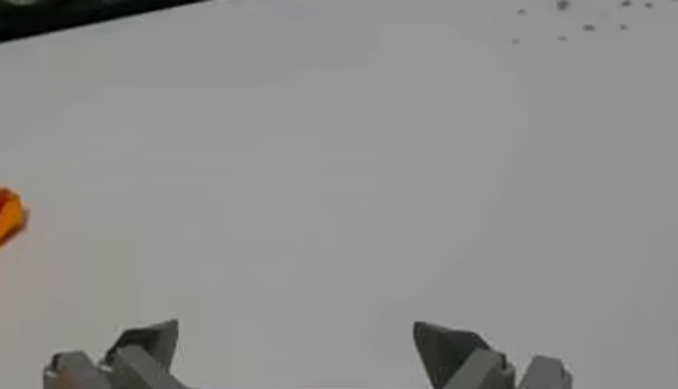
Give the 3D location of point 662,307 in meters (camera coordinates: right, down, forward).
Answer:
(0.129, 0.045, 0.266)

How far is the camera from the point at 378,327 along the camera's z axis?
0.28m

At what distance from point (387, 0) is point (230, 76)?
0.16 meters

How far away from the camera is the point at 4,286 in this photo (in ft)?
1.17

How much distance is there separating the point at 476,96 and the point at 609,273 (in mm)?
164

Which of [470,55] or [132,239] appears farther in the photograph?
[470,55]

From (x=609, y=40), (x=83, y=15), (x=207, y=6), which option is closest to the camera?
(x=609, y=40)

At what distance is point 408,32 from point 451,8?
0.05 meters

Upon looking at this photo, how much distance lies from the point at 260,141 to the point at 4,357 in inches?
8.12

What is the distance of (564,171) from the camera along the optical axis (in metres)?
0.34

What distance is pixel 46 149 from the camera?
480 millimetres

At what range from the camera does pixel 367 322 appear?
0.941 ft

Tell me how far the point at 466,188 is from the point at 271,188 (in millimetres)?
115

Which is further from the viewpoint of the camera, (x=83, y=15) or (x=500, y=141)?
(x=83, y=15)

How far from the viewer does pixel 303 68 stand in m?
0.49

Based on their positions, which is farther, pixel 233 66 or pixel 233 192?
pixel 233 66

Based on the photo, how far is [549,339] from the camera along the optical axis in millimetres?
263

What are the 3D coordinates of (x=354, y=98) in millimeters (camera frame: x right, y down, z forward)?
(9, -67, 441)

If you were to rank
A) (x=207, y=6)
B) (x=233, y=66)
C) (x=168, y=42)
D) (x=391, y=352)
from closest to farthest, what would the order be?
(x=391, y=352), (x=233, y=66), (x=168, y=42), (x=207, y=6)

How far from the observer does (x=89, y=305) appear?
1.086 feet

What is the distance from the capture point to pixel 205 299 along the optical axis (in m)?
0.32

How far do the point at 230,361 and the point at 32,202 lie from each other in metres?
0.23

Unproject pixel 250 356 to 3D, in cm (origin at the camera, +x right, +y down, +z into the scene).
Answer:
(-4.1, 7.4, 28.4)
